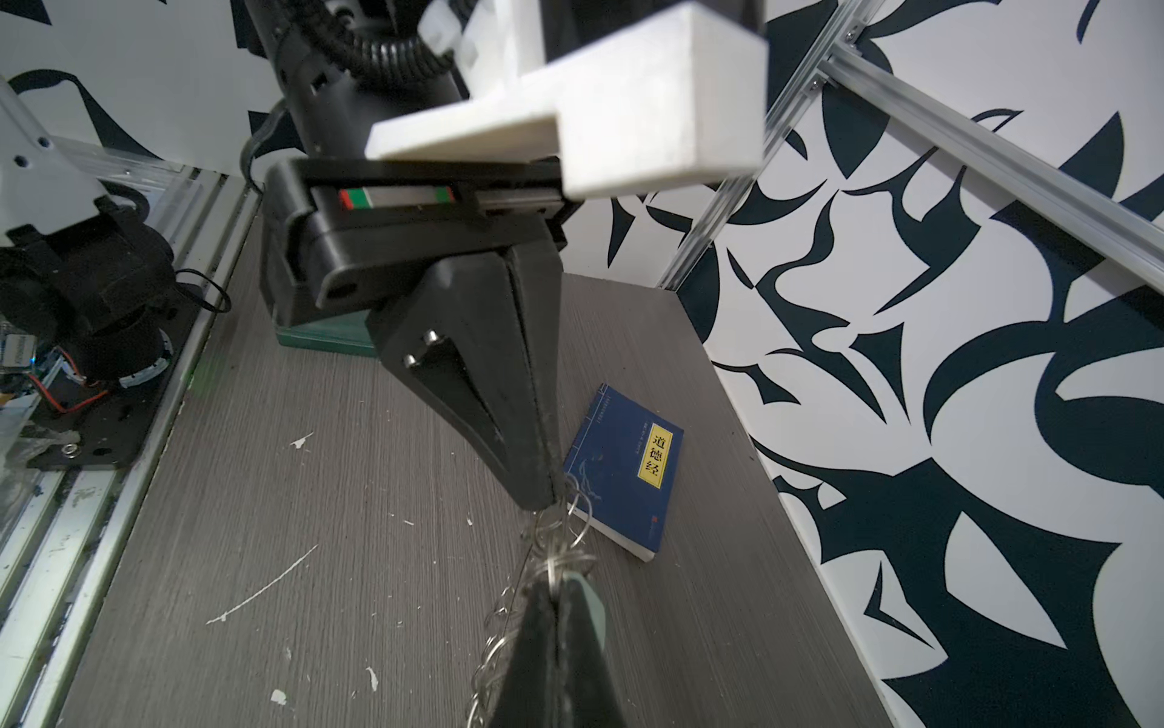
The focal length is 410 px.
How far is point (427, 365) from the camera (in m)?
0.145
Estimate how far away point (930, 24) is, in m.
0.491
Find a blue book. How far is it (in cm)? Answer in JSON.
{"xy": [624, 451], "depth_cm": 51.5}
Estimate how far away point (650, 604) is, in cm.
42.4
